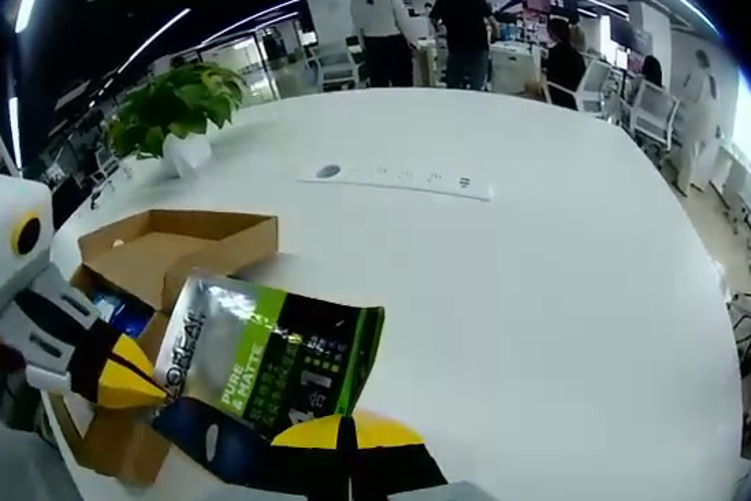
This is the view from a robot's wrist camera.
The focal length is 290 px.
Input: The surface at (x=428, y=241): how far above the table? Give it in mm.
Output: 0 mm
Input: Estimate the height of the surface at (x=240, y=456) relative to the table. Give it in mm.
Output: 66 mm
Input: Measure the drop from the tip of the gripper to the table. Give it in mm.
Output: 79 mm
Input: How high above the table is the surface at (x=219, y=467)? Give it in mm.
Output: 62 mm
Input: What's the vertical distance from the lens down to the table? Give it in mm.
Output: 212 mm
